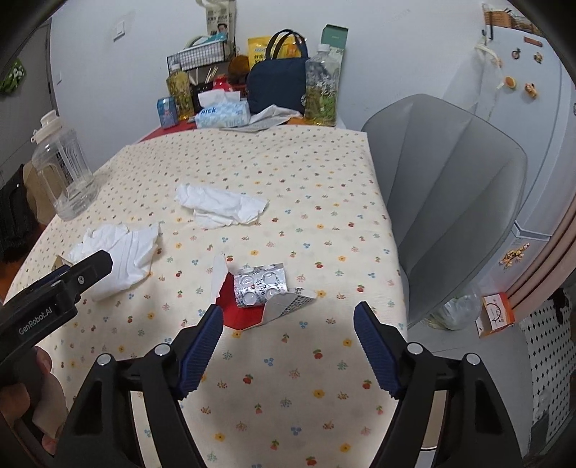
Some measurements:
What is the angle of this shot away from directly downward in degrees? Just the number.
45
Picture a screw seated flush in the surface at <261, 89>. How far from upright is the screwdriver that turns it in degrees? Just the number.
78
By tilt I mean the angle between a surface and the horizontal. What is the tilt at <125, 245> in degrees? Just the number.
7
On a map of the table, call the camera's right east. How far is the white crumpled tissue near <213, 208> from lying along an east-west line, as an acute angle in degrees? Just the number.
8
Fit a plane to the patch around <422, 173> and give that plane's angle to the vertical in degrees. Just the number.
18
